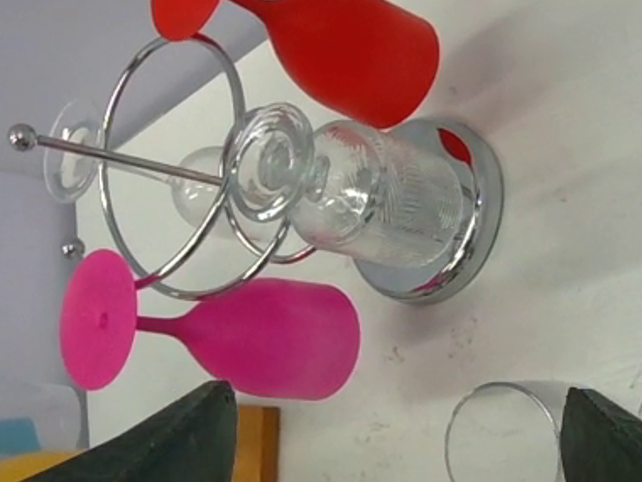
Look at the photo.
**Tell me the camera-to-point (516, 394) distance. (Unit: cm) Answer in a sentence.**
It's about 26.5 cm away.

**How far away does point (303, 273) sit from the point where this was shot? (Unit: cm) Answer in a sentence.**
It's about 68.3 cm away.

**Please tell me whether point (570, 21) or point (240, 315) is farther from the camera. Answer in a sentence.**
It would be point (570, 21).

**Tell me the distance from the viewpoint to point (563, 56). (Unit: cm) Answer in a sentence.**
Its depth is about 51.4 cm.

